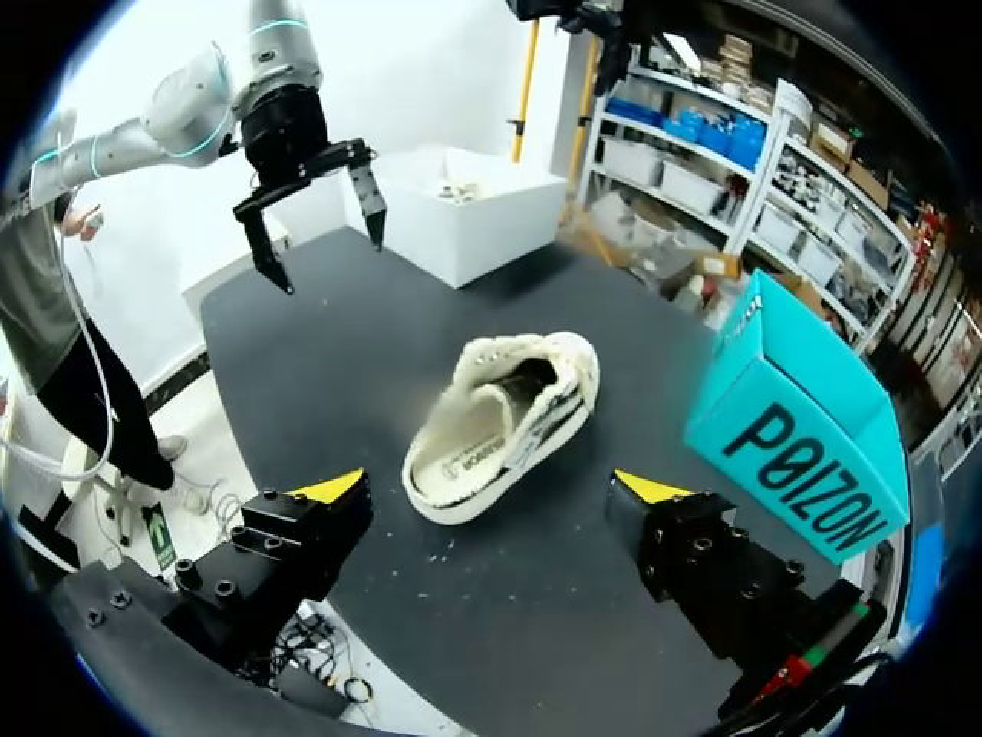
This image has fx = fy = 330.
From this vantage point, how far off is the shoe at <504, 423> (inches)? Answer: ~10.6in
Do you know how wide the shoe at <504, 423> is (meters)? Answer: ~0.115m
